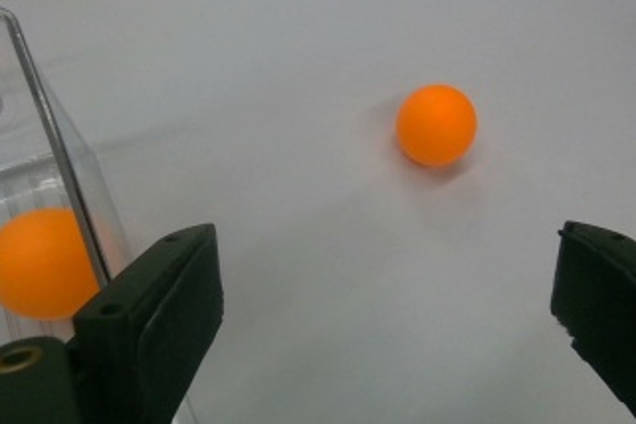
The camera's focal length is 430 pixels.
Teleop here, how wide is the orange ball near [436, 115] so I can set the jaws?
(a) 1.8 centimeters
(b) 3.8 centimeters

b

